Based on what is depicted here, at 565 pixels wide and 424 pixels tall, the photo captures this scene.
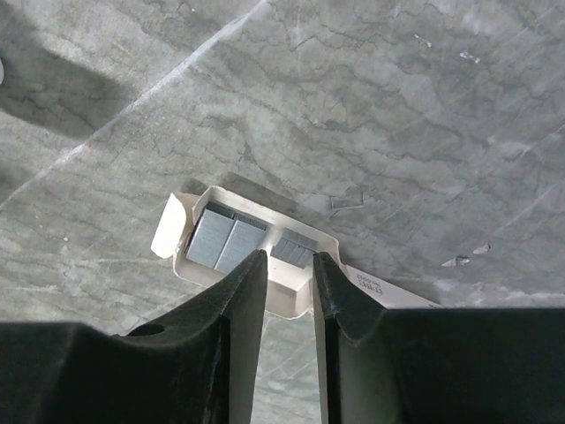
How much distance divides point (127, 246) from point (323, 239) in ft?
0.275

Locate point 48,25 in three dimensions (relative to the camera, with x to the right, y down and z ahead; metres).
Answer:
(-0.076, -0.061, 0.128)

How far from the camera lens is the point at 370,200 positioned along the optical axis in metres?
0.152

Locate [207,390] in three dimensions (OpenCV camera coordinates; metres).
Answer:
(-0.012, 0.030, 0.064)

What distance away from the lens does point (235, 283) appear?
10.7cm

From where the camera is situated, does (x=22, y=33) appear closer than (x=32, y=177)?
Yes

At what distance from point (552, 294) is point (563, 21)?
0.117 metres

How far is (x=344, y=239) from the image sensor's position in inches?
6.33

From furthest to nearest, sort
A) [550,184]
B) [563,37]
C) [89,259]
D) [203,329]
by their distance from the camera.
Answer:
[89,259], [550,184], [563,37], [203,329]

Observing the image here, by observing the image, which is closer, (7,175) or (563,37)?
(563,37)

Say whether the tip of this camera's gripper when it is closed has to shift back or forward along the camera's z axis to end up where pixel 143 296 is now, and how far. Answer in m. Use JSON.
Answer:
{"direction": "forward", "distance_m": 0.030}

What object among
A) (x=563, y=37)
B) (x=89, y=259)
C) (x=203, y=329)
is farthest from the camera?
(x=89, y=259)

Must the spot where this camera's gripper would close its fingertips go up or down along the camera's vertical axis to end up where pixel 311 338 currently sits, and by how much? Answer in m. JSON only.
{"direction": "down", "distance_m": 0.044}

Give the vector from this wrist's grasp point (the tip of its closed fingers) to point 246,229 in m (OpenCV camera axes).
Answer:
(-0.017, -0.011, 0.002)

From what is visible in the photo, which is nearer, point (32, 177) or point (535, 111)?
point (535, 111)

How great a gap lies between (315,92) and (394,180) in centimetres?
4.6

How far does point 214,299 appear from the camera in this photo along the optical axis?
0.095 m

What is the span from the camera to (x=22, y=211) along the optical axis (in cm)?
16.2

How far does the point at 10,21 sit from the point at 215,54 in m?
0.067

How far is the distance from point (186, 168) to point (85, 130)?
0.126 feet

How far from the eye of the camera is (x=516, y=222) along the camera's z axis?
0.501ft

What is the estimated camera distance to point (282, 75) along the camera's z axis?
5.18 inches

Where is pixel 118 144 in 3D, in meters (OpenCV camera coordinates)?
(-0.061, -0.025, 0.146)

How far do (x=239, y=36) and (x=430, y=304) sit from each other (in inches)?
5.44

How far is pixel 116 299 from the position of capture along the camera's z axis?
0.594 feet

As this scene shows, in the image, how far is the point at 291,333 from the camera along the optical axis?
7.35 inches

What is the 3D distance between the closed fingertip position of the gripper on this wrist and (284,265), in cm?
1.6
